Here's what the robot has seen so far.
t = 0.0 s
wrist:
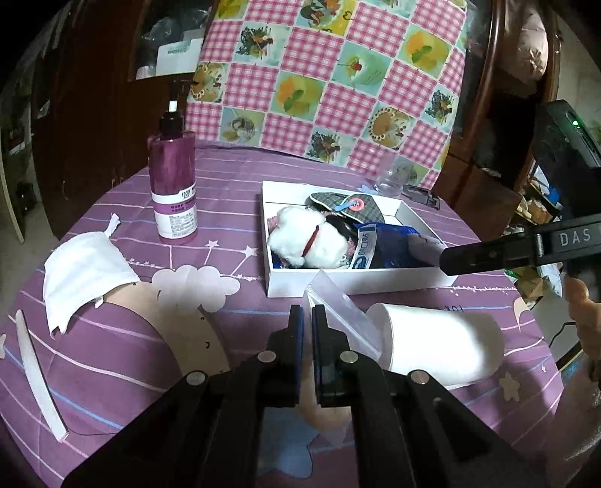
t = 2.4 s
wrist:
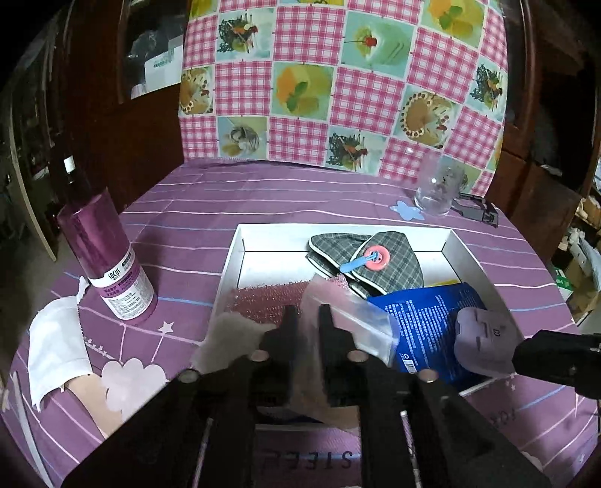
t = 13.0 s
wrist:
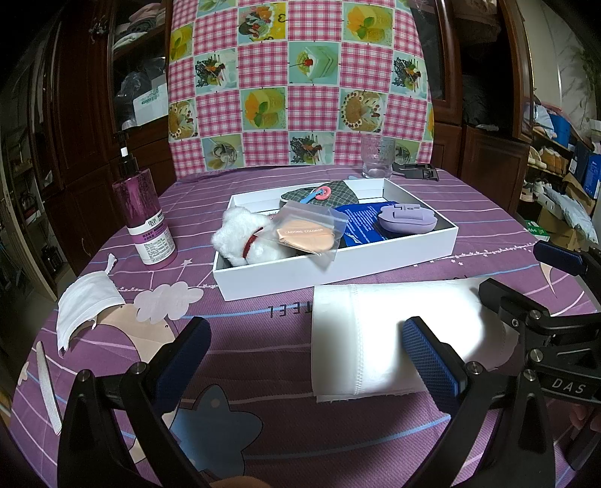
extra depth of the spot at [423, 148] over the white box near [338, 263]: 34.5 cm
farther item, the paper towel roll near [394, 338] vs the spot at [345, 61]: The spot at [345, 61]
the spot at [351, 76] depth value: 42.5 cm
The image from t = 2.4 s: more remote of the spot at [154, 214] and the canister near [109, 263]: The spot at [154, 214]
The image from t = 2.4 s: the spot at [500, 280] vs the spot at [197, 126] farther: The spot at [197, 126]
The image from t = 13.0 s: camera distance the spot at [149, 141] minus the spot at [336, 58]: 15.6 cm
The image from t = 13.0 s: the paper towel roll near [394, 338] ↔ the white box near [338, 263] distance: 11.1 cm
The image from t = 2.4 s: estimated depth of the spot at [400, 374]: 6.9 cm
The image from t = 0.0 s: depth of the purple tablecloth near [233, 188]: 39.9 cm
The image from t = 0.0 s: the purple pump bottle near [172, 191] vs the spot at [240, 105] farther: The spot at [240, 105]
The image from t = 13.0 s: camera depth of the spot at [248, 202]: 36.1 cm
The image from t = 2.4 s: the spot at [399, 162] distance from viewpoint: 44.6 cm
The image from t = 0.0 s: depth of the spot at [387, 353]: 14.3 cm
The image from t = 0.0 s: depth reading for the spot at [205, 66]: 40.3 cm
